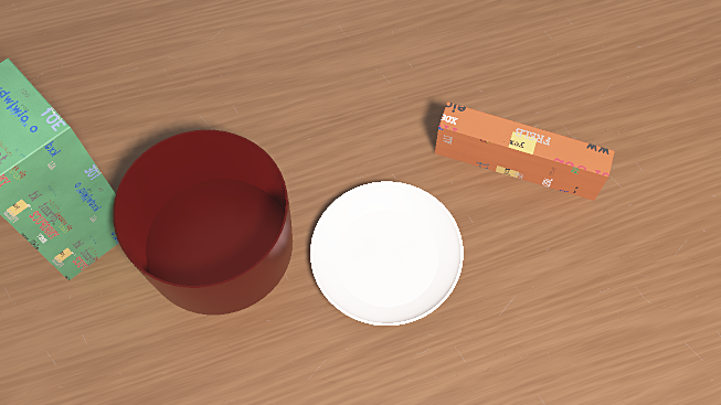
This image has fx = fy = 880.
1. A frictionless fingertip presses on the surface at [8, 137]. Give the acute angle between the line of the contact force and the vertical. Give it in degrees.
0
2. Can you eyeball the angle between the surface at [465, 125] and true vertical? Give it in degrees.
90
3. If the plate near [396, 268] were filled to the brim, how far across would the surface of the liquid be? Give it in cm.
14.1
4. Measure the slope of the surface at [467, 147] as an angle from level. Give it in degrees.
90
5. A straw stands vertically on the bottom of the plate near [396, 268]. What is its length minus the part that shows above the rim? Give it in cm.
1.8
